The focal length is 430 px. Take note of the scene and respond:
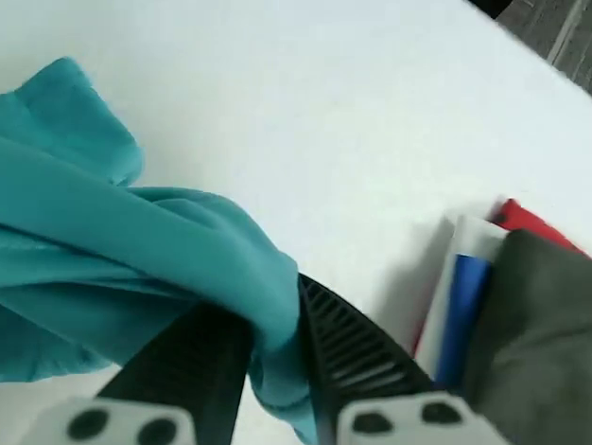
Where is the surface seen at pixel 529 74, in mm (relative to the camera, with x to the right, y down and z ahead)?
(180, -114, 327)

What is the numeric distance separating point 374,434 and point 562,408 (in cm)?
17.5

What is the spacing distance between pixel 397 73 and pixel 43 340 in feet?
0.883

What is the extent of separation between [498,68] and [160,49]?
9.60 inches

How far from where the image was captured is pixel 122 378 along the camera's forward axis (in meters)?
0.088

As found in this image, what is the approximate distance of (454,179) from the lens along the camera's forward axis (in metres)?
0.296

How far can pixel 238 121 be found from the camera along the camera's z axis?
0.891 feet

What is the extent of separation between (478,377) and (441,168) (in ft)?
0.482

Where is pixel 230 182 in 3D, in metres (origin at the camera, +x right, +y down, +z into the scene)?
(-0.040, -0.025, 0.263)

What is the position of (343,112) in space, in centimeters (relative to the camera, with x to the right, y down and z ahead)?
(3.2, -7.5, 28.8)

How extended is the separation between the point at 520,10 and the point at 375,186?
49.62 inches

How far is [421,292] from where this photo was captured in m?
0.276

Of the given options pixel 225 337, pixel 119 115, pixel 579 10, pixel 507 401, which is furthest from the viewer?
pixel 579 10

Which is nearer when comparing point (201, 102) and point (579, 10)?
point (201, 102)

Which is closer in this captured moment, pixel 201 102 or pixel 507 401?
pixel 507 401

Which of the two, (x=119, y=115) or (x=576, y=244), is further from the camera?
(x=576, y=244)

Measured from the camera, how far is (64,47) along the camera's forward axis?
0.842 ft

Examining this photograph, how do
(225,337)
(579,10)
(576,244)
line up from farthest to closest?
1. (579,10)
2. (576,244)
3. (225,337)

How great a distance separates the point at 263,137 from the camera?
0.273 metres

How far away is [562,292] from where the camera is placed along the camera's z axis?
22.3 cm

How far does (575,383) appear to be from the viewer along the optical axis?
20.4cm

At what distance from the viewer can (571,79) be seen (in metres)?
1.225

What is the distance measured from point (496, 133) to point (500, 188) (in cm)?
4.2
